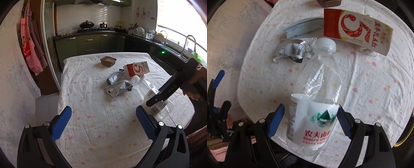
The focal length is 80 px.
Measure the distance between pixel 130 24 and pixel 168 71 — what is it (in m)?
1.477

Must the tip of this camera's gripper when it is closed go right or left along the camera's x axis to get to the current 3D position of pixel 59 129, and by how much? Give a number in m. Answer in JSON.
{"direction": "left", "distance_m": 0.049}

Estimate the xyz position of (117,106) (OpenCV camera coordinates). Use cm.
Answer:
(4.2, 6.2, 22.3)

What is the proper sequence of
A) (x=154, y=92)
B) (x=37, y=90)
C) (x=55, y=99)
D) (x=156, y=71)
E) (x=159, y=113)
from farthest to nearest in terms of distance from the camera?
1. (x=55, y=99)
2. (x=37, y=90)
3. (x=156, y=71)
4. (x=159, y=113)
5. (x=154, y=92)

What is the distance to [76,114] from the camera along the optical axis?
199mm

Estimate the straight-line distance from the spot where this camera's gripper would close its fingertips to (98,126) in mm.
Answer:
83

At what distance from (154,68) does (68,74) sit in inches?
18.86

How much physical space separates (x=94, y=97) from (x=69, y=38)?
4.554ft

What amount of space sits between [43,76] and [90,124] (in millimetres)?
1055

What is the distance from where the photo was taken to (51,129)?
0.194 feet

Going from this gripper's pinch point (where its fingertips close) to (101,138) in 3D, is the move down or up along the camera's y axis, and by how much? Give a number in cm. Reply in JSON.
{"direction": "down", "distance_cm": 8.9}

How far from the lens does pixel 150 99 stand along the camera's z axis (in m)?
0.174

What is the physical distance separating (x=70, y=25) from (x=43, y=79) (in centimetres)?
136.1

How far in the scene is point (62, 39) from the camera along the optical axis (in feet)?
3.686

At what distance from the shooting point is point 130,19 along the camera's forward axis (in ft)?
4.476

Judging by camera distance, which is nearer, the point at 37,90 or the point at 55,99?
the point at 37,90

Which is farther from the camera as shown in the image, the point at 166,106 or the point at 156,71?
the point at 156,71

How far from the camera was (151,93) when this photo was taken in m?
0.185

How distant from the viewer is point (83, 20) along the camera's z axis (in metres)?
1.365

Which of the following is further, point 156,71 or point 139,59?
point 139,59

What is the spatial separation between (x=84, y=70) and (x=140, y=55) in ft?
1.393

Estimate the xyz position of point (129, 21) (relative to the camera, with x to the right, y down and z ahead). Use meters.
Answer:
(0.675, -1.565, 1.423)

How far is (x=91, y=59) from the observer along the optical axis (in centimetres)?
42.6

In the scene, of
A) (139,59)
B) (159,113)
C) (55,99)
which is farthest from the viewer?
(55,99)

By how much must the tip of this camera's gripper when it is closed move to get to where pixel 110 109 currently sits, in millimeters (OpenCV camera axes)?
(22, 33, 86)

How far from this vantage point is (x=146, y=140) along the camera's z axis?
142 millimetres

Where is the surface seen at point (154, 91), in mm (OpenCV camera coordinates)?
(136, 17, 179)
